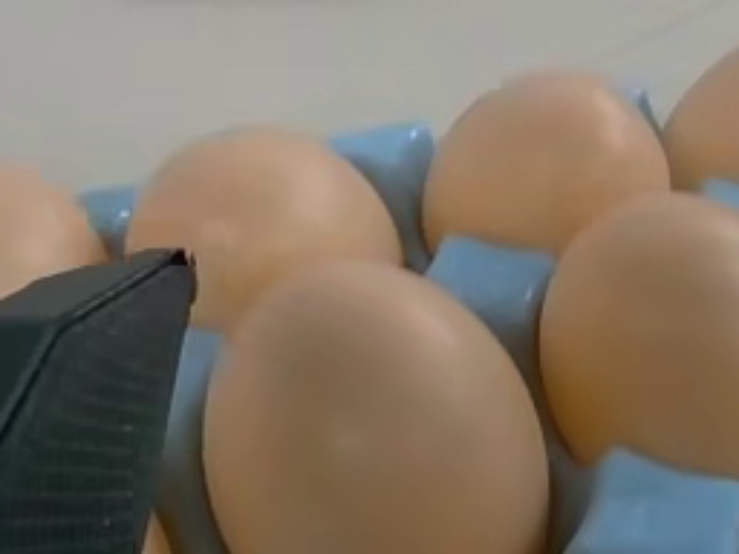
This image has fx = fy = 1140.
**does the camera sit more than 9.4 inches from the light blue egg carton seen at column 645, row 517**
No

**Taking depth into account, what's the distance between pixel column 624, row 324 and the light blue egg carton seen at column 645, row 517?**
~1.1 inches

**distance from camera to pixel column 33, row 226?**
I'd estimate 6.6 inches.

**Give an estimate of the distance between pixel column 691, row 321 and pixel column 33, row 226.**
About 3.7 inches, straight-line.

